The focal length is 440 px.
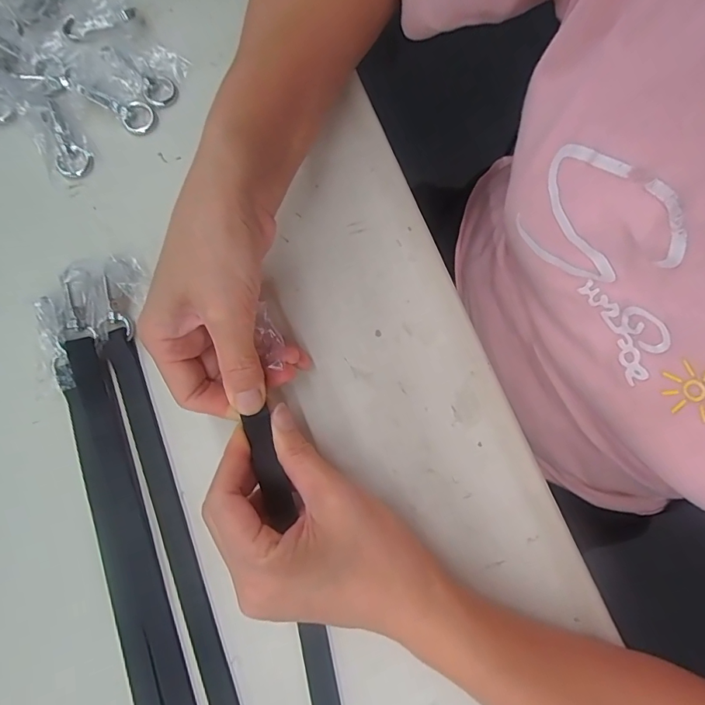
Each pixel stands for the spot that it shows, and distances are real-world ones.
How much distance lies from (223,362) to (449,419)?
14.2 cm

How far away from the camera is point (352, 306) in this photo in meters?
0.29

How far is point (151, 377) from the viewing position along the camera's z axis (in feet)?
0.93

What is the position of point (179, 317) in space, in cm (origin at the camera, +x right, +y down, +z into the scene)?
(-8.8, -1.8, 22.4)

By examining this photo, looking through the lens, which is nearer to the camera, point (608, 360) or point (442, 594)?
point (442, 594)

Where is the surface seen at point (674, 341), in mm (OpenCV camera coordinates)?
(153, -5, 211)

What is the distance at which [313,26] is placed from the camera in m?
0.26

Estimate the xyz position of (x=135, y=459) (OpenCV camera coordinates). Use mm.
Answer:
(-143, 70, 292)

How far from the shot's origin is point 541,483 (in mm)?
269

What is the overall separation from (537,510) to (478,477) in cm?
3.9

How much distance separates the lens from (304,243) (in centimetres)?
29.8

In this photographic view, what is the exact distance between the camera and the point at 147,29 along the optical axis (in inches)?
12.54

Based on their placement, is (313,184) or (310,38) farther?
(313,184)

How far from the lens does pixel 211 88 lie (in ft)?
1.05

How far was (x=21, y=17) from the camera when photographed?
0.32 meters

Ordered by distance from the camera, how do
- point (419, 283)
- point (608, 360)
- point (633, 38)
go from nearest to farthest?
point (633, 38) → point (608, 360) → point (419, 283)

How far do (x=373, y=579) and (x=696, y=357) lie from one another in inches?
7.11

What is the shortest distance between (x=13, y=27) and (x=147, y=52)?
104 millimetres

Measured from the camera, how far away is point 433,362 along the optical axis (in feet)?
0.93

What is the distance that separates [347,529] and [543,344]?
20.1 cm

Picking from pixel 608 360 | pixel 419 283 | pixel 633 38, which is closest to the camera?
pixel 633 38

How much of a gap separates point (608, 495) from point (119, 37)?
0.52m

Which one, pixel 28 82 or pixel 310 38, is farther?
pixel 28 82
